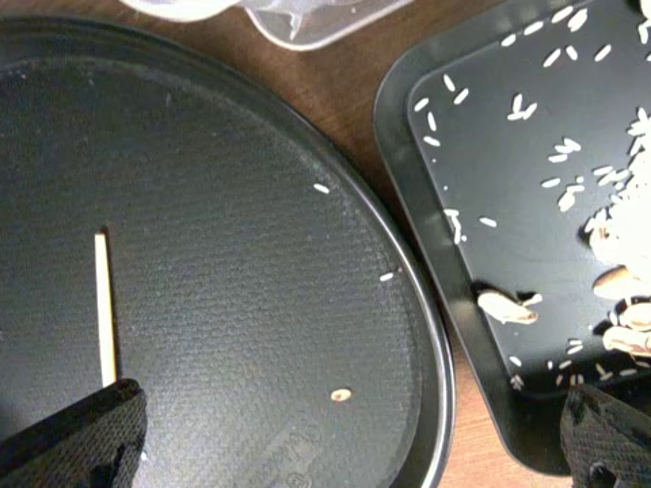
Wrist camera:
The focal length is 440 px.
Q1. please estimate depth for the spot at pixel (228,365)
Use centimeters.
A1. 24.9

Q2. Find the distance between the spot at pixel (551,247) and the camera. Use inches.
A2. 7.3

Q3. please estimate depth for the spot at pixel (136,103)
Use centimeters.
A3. 20.7

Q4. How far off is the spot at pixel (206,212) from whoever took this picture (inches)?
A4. 8.6

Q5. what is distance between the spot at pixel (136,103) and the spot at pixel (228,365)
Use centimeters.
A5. 14.3

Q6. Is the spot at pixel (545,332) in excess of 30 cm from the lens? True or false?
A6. false

